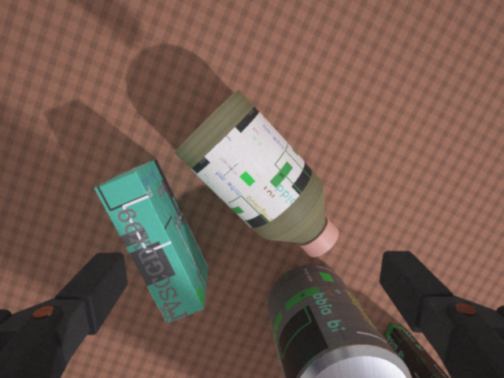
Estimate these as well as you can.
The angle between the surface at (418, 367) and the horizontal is 90°.
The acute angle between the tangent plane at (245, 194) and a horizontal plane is 26°.
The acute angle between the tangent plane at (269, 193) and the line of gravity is 87°.
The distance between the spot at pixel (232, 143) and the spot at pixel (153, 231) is 0.074 metres.
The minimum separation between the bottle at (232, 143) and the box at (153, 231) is 0.021 metres.
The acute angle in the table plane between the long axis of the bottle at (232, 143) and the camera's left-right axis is 46°.
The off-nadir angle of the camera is 13°.
